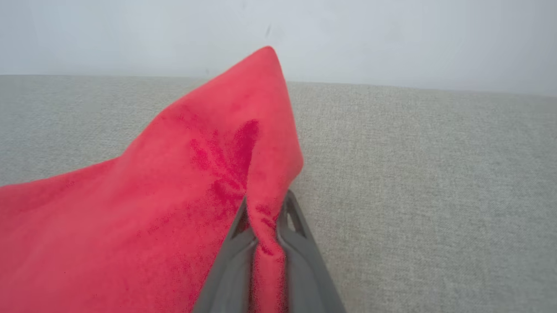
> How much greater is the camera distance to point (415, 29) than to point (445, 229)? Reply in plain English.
Point (415, 29) sits 0.226 meters further back.
